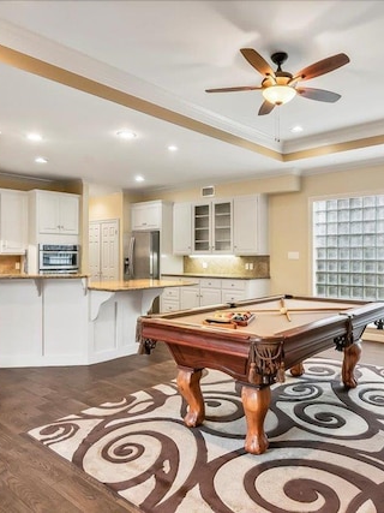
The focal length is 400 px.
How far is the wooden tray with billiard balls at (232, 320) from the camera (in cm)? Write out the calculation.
Endpoints: (204, 321), (254, 317)
Actual size ≈ 35.3 cm
Size in pixels = √((254 − 204)² + (321 − 317)²) = 50 px
Depth = focal length × actual size / size in pixels = 400 × 35.3 / 50 = 282.4 cm
